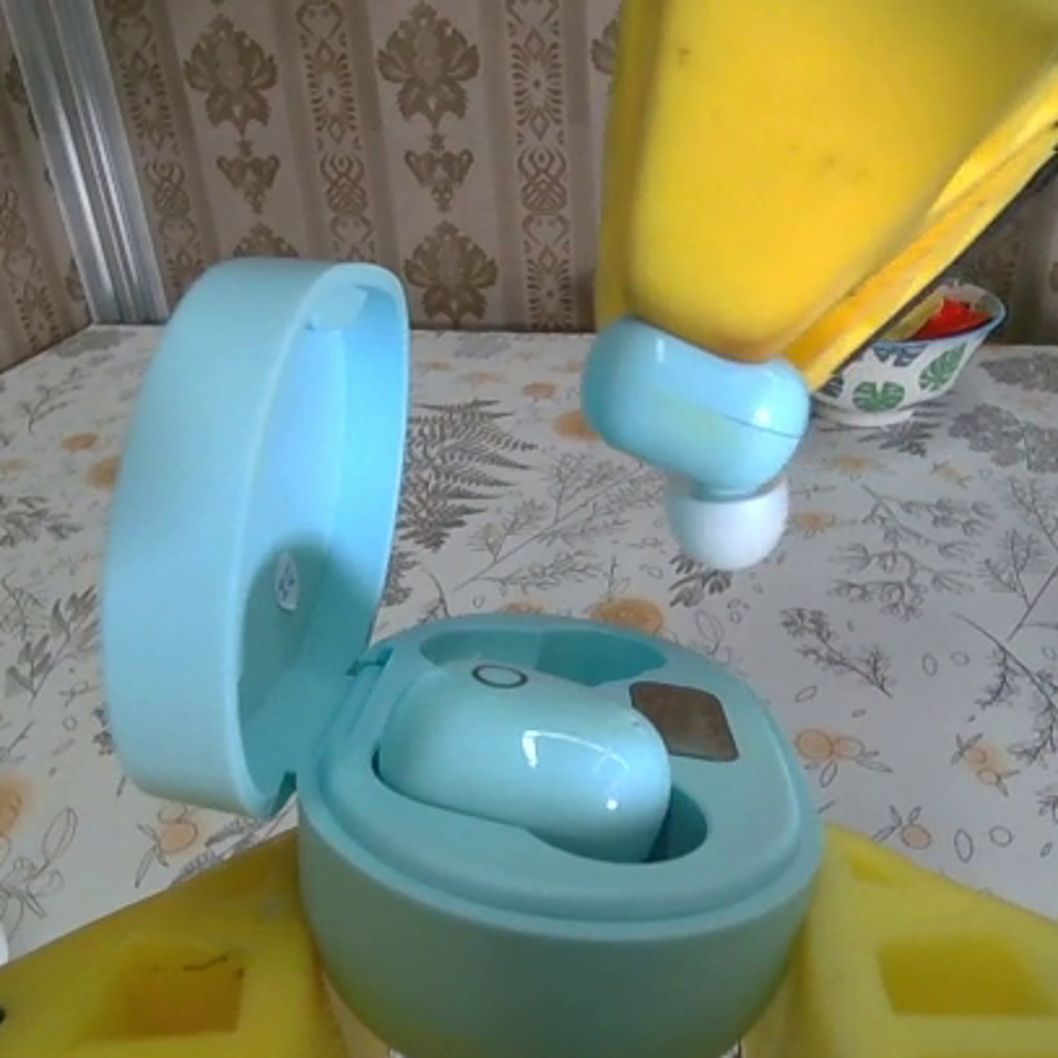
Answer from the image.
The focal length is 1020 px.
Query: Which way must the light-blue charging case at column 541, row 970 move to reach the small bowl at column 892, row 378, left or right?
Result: right
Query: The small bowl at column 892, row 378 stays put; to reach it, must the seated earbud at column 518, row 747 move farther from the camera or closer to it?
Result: farther
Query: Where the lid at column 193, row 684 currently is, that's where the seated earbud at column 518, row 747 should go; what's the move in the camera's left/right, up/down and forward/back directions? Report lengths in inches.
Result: 0.7 inches left, 0.2 inches up, 0.4 inches back
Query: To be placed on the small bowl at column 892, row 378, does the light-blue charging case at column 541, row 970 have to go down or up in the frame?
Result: up
